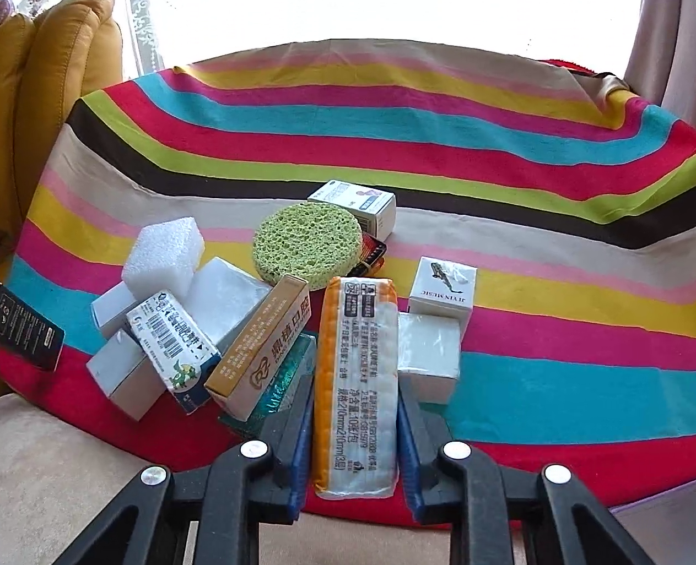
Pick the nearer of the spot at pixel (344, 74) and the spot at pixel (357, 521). spot at pixel (357, 521)
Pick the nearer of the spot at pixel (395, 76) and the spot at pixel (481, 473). spot at pixel (481, 473)
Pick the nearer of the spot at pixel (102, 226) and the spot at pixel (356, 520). spot at pixel (356, 520)
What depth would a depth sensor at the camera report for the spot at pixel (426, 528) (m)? 0.14
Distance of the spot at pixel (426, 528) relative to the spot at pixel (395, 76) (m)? 0.55
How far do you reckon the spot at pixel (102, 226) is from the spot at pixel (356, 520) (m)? 0.41
